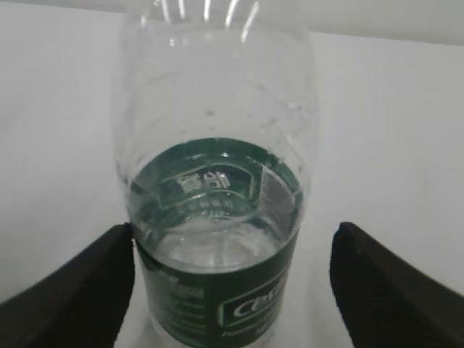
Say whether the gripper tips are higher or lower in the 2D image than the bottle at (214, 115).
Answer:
lower
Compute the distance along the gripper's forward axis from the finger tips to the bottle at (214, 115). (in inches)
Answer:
~6.9 in
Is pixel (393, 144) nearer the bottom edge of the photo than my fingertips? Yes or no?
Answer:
no
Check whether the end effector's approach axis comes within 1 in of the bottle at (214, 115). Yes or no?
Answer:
yes
